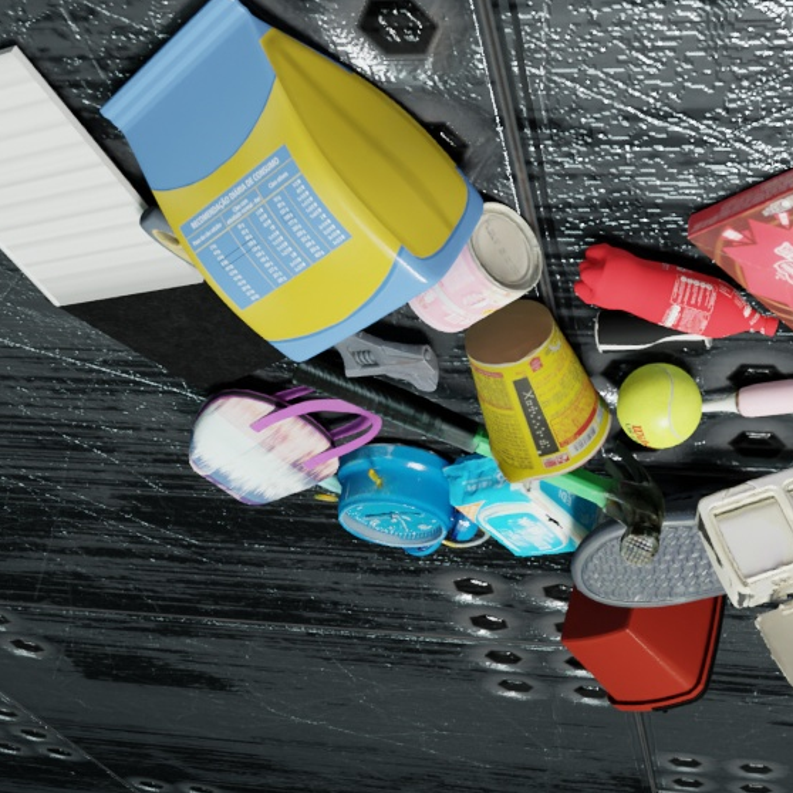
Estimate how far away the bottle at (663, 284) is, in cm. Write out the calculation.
Edges: (578, 267), (777, 330)
Actual size: about 14.3 cm
Size in pixels = sqrt((777 - 578)^2 + (330 - 267)^2) = 209 px
Focal length: about 1300 px
Depth = focal length * actual size / size in pixels = 1300 * 14.3 / 209 = 88.9 cm
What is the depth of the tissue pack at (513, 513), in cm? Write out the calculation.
Edges: (444, 470), (582, 540)
Actual size: about 13.9 cm
Size in pixels = sqrt((582 - 444)^2 + (540 - 470)^2) = 155 px
Depth = focal length * actual size / size in pixels = 1300 * 13.9 / 155 = 116.6 cm
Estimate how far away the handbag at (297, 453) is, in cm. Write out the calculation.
Edges: (190, 443), (377, 435)
Actual size: about 16.2 cm
Size in pixels = sqrt((377 - 190)^2 + (443 - 435)^2) = 187 px
Depth = focal length * actual size / size in pixels = 1300 * 16.2 / 187 = 112.6 cm
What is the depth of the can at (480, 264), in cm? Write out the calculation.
Edges: (521, 216), (436, 330)
Actual size: about 9.6 cm
Size in pixels = sqrt((521 - 436)^2 + (330 - 216)^2) = 142 px
Depth = focal length * actual size / size in pixels = 1300 * 9.6 / 142 = 87.9 cm
